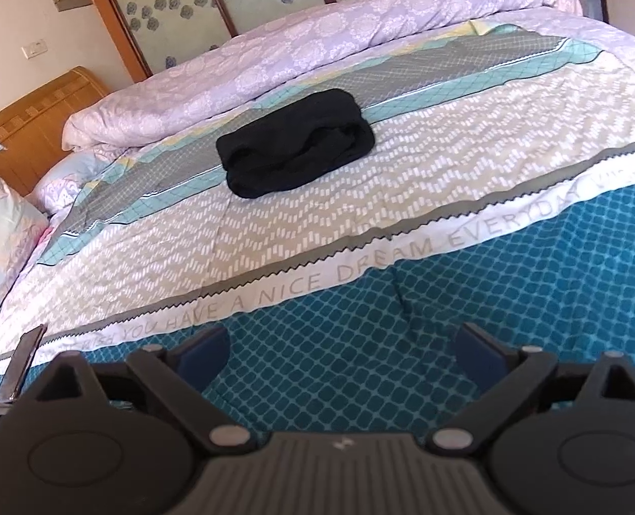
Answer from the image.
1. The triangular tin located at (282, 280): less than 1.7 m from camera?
I can't spot any triangular tin.
2. Please verify whether the lens is less than 0.81 m from the spot at pixel (411, 205).
Yes
3. Say the depth of the spot at pixel (202, 184).
0.626 m
4. Check whether the camera can see a rolled lilac duvet.
Yes
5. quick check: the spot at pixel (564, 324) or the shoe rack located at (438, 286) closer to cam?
I can't tell, because I don't see any shoe rack.
6. Give the pixel coordinates of a wooden headboard.
(41, 110)
